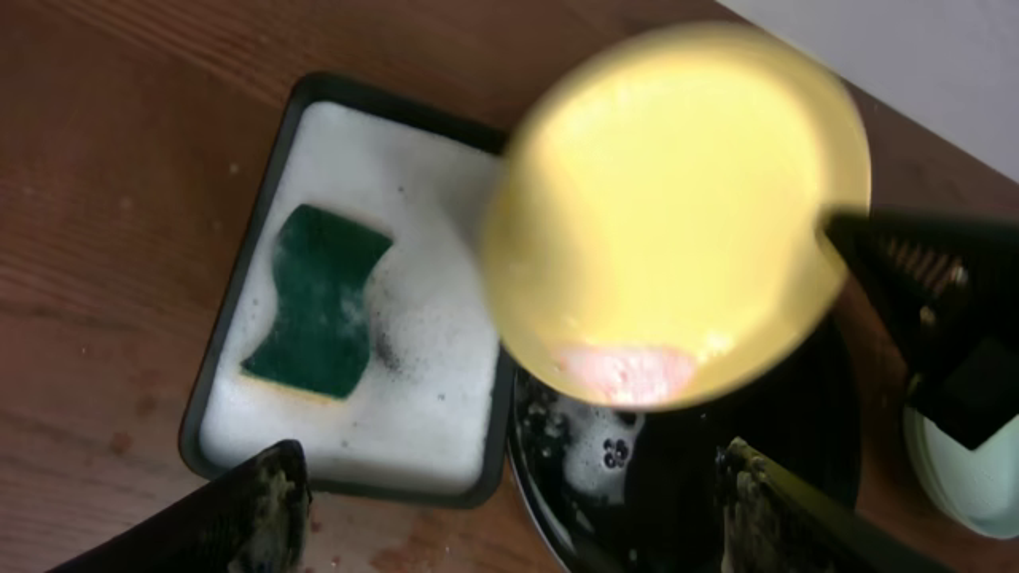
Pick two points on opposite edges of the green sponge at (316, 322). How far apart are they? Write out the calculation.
Actual size ≈ 11.1 cm
Endpoints: (298, 387), (345, 219)
Size in the image = √((345 − 298)² + (387 − 219)²) = 174 px
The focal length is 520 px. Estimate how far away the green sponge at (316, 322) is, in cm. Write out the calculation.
Depth = focal length × actual size / size in the image = 520 × 11.1 / 174 = 33.2 cm
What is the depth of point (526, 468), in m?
0.369
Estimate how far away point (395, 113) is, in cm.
38.3
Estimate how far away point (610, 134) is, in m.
0.218
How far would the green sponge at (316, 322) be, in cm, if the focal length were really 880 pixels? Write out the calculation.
Depth = focal length × actual size / size in the image = 880 × 11.1 / 174 = 56.1 cm
